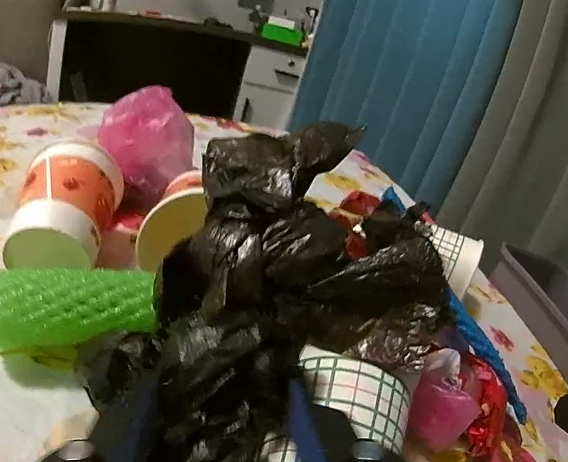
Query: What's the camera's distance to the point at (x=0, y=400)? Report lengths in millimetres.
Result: 123 mm
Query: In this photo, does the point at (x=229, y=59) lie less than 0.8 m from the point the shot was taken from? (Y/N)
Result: N
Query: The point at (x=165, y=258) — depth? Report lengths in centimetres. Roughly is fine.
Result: 14 cm
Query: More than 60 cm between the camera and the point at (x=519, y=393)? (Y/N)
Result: N
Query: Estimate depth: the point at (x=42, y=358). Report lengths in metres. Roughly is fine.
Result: 0.15 m
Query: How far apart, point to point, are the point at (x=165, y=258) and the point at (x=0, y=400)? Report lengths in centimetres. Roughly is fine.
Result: 10 cm
